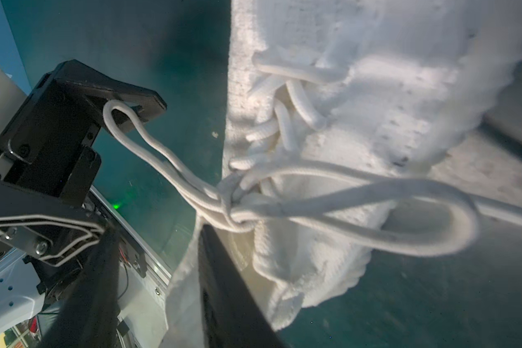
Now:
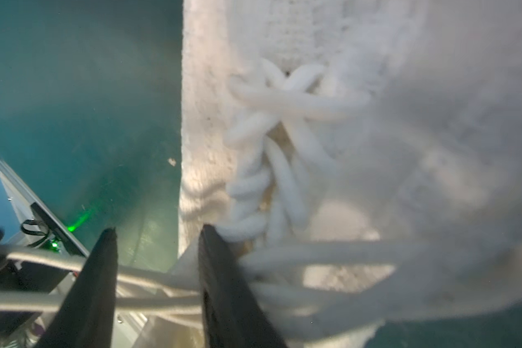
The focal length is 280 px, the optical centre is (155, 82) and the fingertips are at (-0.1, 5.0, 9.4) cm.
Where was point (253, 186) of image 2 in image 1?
[264, 132]
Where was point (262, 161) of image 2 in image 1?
[272, 114]
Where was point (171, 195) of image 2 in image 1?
[213, 160]
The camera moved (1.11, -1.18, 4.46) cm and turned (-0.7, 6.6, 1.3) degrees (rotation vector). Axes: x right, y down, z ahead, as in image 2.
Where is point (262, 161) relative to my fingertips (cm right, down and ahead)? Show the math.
In image 1: (272, 114)
Lens distortion: small
Without the rotation = (272, 114) rotated by (0.7, -6.6, -1.3) degrees = (236, 107)
Parallax in y = 107 - 161 = -54 px
Pixels from centre = 107 - 82 = 25 px
Depth = (focal length · move down - pixels from centre · move ahead) / parallax = (280 · (-1.18) - 25 · 4.46) / (-54) = (-330.4 - 111.5) / (-54) = -441.9 / (-54) = 8.2 cm
Right of the camera = (x - centre x) · depth / focal length = (262 - 155) · 8.2 / 280 = 3.1 cm
Down from the camera = (y - centre y) · depth / focal length = (161 - 82) · 8.2 / 280 = 2.3 cm
Offset = (right, down, depth) - fingertips = (3.1, 2.3, 8.2) - (-0.1, 5.0, 9.4) = (3.2, -2.7, -1.2) cm
Between the fingers? no
